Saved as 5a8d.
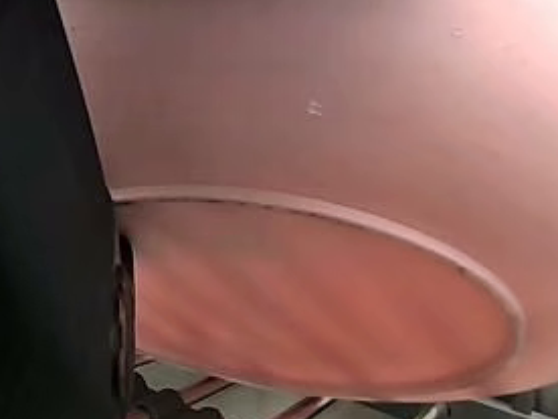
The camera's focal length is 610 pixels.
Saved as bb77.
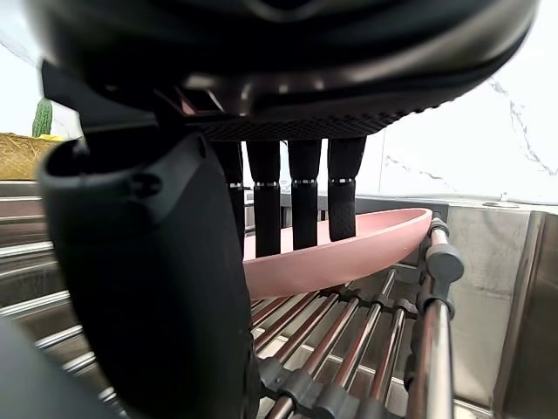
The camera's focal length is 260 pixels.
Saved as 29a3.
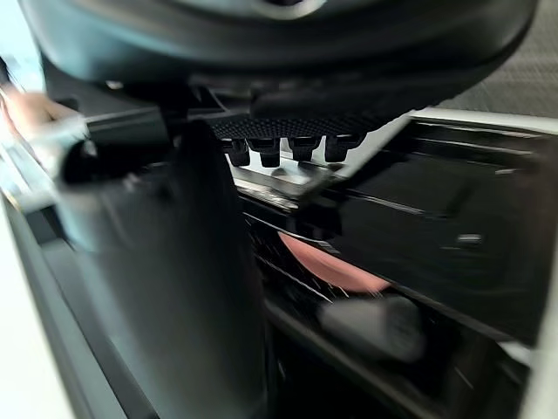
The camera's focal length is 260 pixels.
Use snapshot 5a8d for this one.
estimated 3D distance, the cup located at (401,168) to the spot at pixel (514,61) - 2.4 cm
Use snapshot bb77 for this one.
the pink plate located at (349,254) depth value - 9.5 cm
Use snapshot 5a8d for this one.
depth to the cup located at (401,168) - 9.7 cm
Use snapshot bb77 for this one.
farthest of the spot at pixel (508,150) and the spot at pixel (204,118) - the spot at pixel (508,150)
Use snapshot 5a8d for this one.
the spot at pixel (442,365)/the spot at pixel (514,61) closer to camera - the spot at pixel (514,61)
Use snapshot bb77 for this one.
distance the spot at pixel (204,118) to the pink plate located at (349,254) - 6.5 cm
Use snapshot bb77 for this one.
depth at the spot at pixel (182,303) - 5.1 cm
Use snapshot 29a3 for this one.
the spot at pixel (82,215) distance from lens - 4.5 cm
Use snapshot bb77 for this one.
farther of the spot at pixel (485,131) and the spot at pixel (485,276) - the spot at pixel (485,131)
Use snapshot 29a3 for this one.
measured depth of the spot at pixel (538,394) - 12.5 cm
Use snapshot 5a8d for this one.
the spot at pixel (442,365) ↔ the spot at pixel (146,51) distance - 9.7 cm
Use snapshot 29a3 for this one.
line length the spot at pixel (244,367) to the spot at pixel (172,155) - 5.6 cm
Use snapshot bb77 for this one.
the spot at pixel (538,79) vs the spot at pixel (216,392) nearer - the spot at pixel (216,392)
